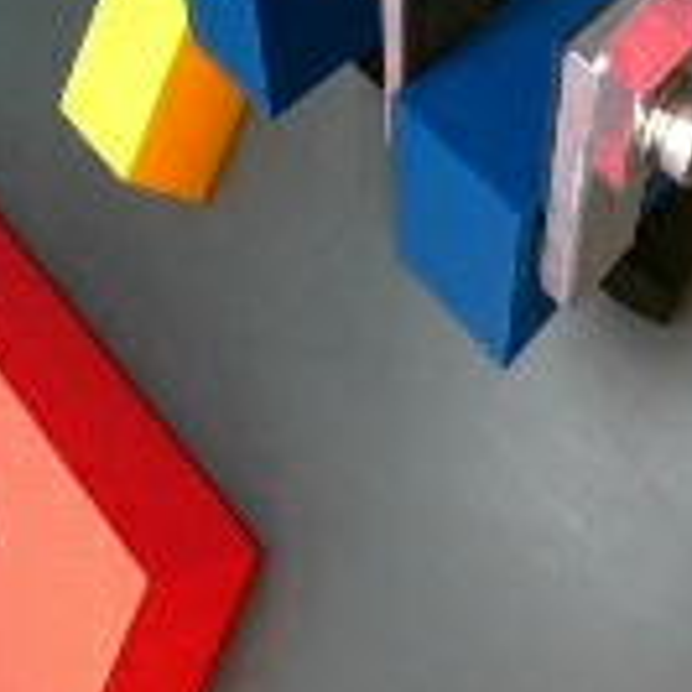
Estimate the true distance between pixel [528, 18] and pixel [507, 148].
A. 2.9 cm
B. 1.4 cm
A. 2.9 cm
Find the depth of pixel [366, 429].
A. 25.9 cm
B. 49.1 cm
A. 25.9 cm
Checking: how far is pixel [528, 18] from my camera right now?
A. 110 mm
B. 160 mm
B. 160 mm
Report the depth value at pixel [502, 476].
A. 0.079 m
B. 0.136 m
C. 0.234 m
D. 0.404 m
C. 0.234 m
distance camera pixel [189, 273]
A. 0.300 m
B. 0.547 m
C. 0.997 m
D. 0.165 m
A. 0.300 m
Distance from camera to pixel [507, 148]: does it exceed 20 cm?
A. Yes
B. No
B. No
